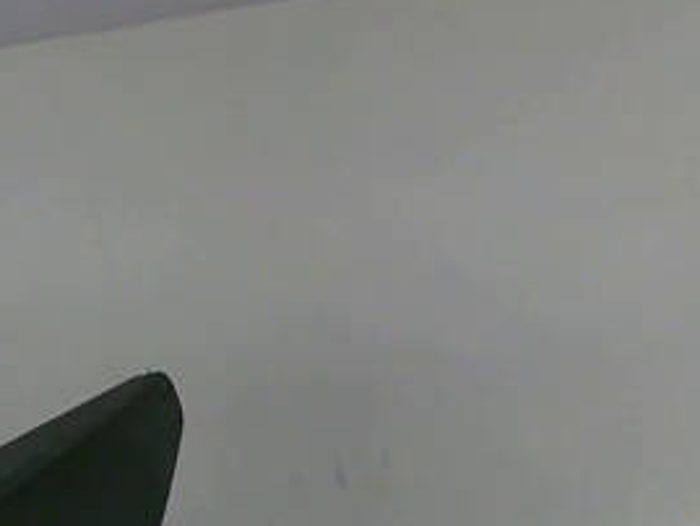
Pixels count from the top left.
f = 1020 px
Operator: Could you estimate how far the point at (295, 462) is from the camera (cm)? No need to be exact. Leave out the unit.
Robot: 44
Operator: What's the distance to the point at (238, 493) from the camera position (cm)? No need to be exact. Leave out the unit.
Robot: 45
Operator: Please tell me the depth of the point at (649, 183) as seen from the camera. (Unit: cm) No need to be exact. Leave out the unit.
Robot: 44
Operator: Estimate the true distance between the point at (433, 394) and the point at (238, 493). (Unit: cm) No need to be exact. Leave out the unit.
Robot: 9
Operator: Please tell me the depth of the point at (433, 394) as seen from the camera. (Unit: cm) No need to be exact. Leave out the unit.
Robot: 44
